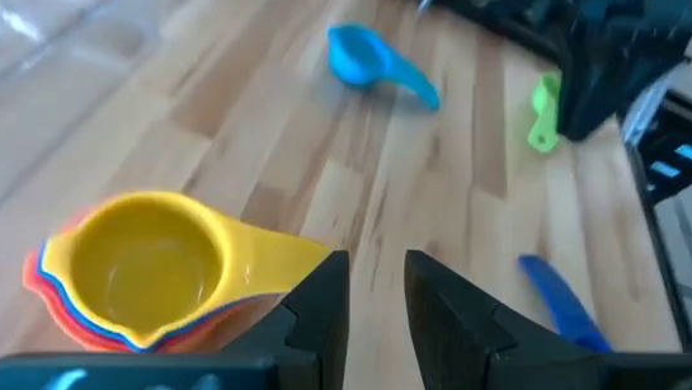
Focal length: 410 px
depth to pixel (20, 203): 24.3cm
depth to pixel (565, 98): 30.6cm
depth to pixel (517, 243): 37.0cm
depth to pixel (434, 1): 56.8cm
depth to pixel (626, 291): 38.6cm
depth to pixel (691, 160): 65.3cm
